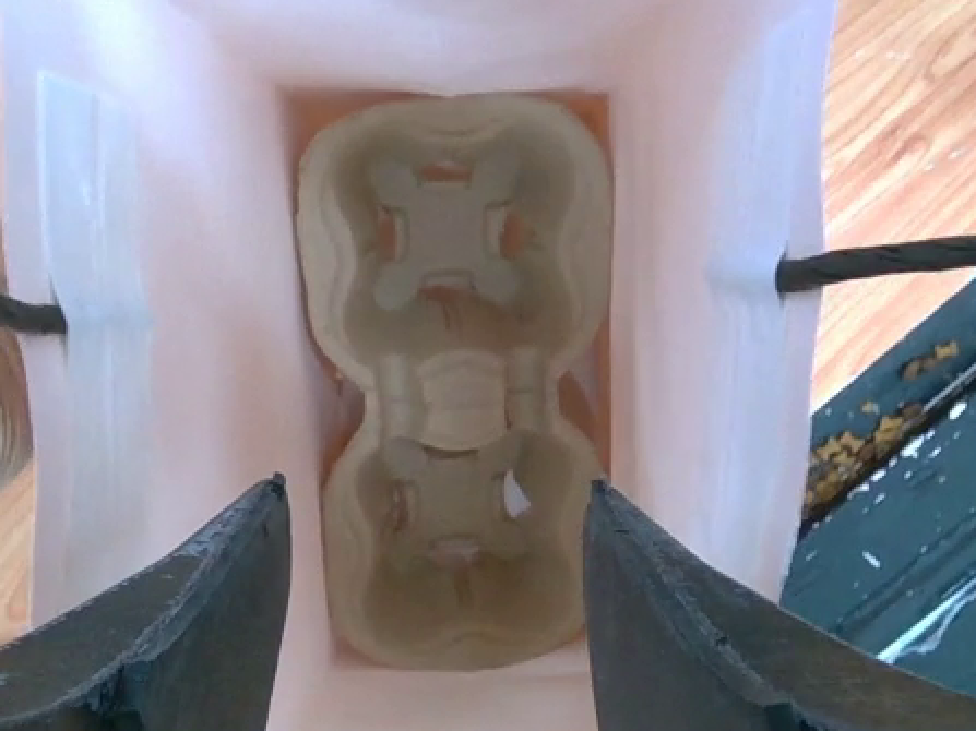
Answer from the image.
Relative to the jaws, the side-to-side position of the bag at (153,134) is 5.5 cm left.
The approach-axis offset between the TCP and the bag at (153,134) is 7.1 cm.
